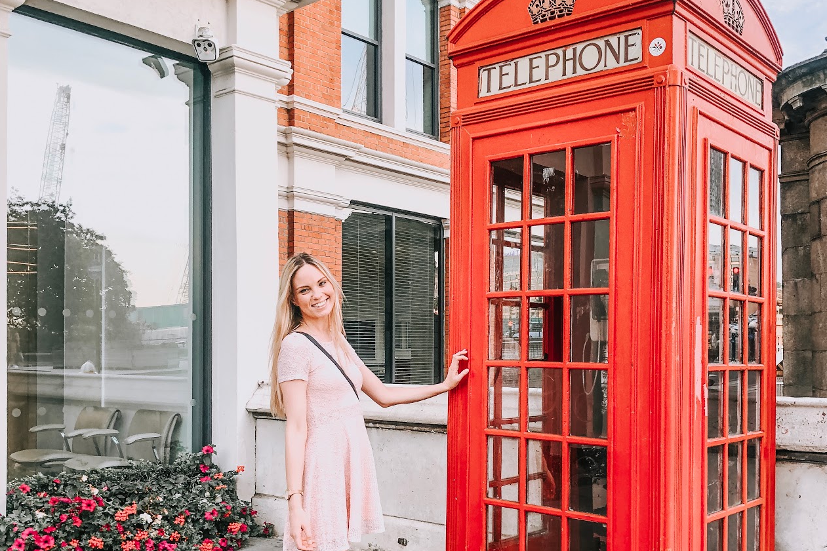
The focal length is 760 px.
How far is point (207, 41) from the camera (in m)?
7.090
